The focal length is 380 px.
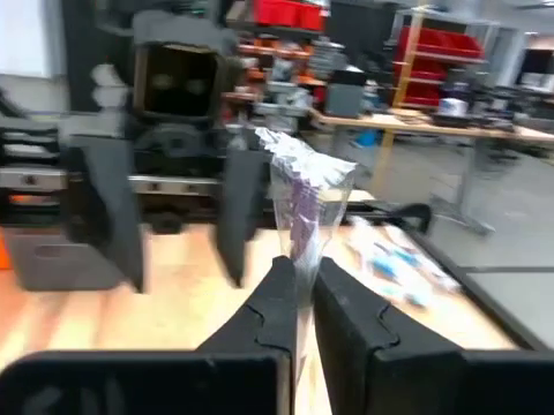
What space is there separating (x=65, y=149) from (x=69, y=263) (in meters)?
0.308

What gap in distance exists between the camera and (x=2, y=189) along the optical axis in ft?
0.606

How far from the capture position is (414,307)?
506mm

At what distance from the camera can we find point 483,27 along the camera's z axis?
4.728 meters

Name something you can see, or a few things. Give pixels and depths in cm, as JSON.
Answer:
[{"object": "pack", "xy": [300, 256], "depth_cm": 10.1}]

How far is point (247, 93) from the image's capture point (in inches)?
83.87

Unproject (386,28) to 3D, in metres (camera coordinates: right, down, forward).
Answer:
(1.279, -2.113, 4.422)

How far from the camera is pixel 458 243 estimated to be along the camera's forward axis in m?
2.550

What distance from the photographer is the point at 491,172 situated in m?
3.102

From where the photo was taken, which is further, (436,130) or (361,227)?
(436,130)

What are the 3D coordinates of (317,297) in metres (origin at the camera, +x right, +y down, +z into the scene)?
(0.010, 0.021, 0.088)

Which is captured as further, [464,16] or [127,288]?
[464,16]

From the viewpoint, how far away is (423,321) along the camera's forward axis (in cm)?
48.3

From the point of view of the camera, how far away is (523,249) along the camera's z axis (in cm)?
259.8

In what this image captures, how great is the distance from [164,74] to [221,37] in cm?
3.7

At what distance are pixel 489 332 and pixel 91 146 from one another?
507mm

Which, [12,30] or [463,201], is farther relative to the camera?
[12,30]

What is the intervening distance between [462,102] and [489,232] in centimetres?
97.8
